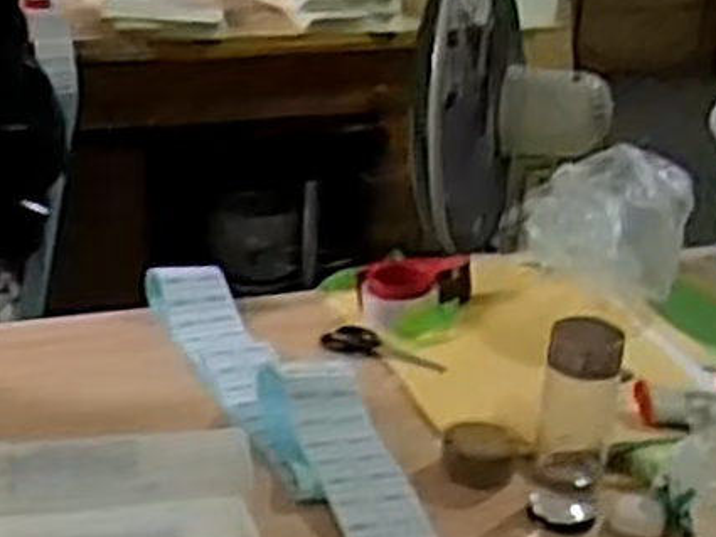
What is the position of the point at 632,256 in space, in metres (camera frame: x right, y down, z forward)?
(0.322, -0.014, 1.403)

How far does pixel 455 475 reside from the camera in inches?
43.58

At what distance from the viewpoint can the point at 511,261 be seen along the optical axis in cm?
150.4

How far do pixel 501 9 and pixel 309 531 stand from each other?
91.3 centimetres

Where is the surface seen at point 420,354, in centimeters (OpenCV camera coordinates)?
(7.0, 9.6, 133.7)

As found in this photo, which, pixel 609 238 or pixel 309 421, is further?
pixel 609 238

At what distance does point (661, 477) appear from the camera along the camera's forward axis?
1074 millimetres

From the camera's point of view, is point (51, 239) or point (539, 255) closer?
point (539, 255)

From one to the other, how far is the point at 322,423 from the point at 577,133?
0.646m

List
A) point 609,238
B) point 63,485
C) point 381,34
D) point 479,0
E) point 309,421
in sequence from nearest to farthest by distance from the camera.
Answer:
point 63,485 → point 309,421 → point 609,238 → point 479,0 → point 381,34

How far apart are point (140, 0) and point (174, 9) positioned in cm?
7.4

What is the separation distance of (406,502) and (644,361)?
432mm

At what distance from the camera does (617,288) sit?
1377 mm

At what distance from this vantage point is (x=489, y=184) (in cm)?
168.5

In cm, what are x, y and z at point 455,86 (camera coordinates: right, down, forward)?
(13.1, -24.2, 161.8)

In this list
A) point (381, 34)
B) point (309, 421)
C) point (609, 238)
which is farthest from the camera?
point (381, 34)

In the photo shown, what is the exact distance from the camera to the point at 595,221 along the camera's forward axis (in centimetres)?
138.1

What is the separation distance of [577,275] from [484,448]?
13.91 inches

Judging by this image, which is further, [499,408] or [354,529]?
[499,408]

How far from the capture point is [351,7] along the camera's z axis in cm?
284.5

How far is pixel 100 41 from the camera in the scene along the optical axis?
258.4cm

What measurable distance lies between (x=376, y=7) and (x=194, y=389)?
181.5 centimetres

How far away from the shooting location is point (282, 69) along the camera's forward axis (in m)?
2.826
